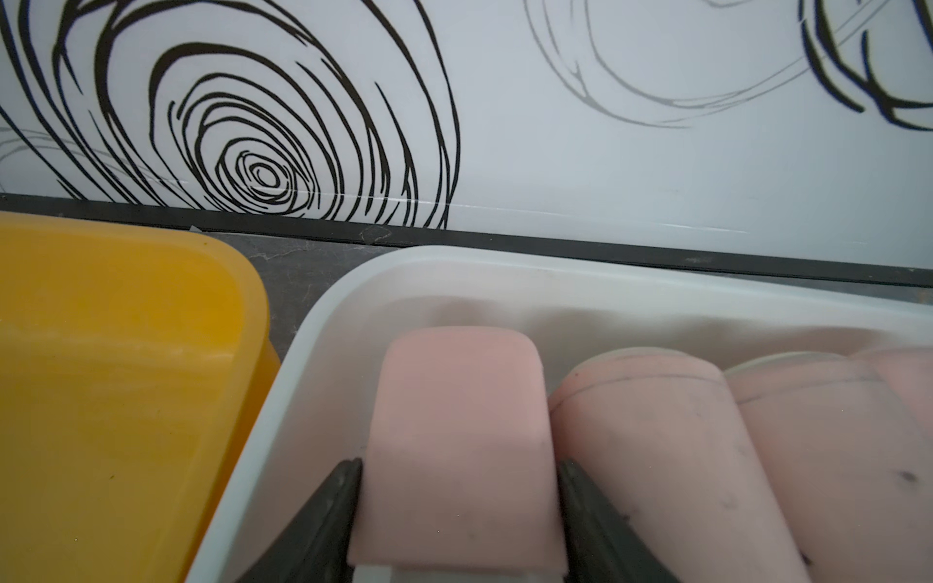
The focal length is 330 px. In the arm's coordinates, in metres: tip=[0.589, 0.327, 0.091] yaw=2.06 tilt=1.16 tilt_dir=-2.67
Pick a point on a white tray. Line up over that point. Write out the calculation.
White tray: at (313, 353)
Going straight down, the gripper lands at: (458, 475)
Offset right in the picture ≈ -0.051 m
Offset up in the picture ≈ 0.034 m
Picture right, in the arm's axes = (cos(yaw), sin(yaw)) = (cos(2.06), sin(2.06)) = (-0.470, 0.883)
Picture up, in the arm's axes = (-sin(yaw), cos(yaw)) = (-0.883, -0.470)
Move = offset right × picture right + offset up × picture up = -0.051 × (-0.470, 0.883) + 0.034 × (-0.883, -0.470) = (-0.006, -0.061) m
Target = tip + move = (0.589, 0.327) + (-0.006, -0.061) = (0.583, 0.266) m
Distance to move = √((-0.006)² + (-0.061)²) = 0.061 m
Lined up before moving (within 0.02 m)? 0.061 ≥ 0.02, so no
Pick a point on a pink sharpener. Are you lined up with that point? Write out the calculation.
Pink sharpener: at (455, 393)
Going straight down, the gripper lands at: (458, 475)
Offset right in the picture ≈ -0.002 m
Offset up in the picture ≈ 0.013 m
Picture right, in the arm's axes = (cos(yaw), sin(yaw)) = (cos(2.06), sin(2.06)) = (-0.470, 0.883)
Picture up, in the arm's axes = (-sin(yaw), cos(yaw)) = (-0.883, -0.470)
Move = offset right × picture right + offset up × picture up = -0.002 × (-0.470, 0.883) + 0.013 × (-0.883, -0.470) = (-0.011, -0.008) m
Target = tip + move = (0.589, 0.327) + (-0.011, -0.008) = (0.578, 0.319) m
Distance to move = √((-0.011)² + (-0.008)²) = 0.014 m
Lined up (within 0.02 m)? 0.014 < 0.02, so yes
